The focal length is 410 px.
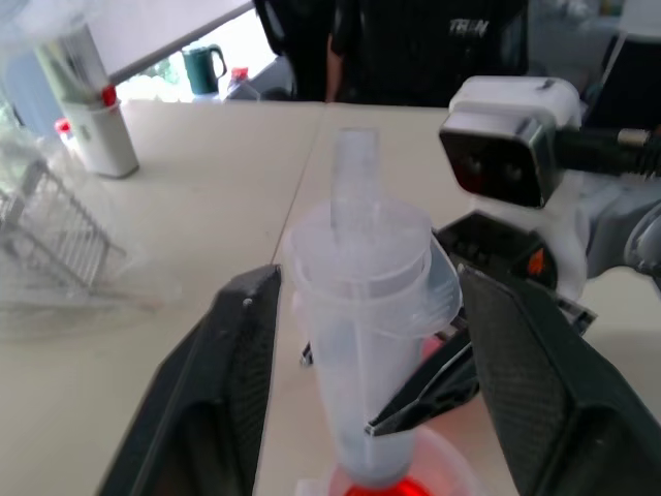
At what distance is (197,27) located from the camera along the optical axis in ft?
4.211

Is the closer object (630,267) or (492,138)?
(492,138)

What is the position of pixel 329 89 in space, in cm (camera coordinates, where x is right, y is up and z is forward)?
(-0.1, 41.4, 104.6)

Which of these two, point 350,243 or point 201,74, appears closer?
point 350,243

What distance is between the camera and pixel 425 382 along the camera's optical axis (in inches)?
4.85

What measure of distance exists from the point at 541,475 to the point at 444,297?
0.195 ft

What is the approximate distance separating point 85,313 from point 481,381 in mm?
374

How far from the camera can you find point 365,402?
12.0cm

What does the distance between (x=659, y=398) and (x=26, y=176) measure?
498mm

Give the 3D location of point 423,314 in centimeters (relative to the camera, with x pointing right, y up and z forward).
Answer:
(2.6, -1.8, 11.3)

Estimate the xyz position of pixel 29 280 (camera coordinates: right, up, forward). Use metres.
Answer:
(-0.220, -0.022, 0.294)

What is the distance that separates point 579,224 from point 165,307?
0.333 metres

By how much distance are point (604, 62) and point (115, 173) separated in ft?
3.802

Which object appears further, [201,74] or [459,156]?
[201,74]

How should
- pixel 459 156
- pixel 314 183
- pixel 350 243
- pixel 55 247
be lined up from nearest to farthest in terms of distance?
pixel 350 243
pixel 459 156
pixel 55 247
pixel 314 183

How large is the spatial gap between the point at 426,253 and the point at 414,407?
1.85 inches

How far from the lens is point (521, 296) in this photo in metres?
0.077

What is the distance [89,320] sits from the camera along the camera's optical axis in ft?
1.184

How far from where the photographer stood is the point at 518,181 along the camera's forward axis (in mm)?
154

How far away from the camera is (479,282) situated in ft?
0.307

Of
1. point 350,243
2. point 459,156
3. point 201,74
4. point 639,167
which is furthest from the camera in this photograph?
point 201,74

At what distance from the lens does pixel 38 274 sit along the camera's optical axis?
0.980ft

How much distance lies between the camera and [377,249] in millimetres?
102
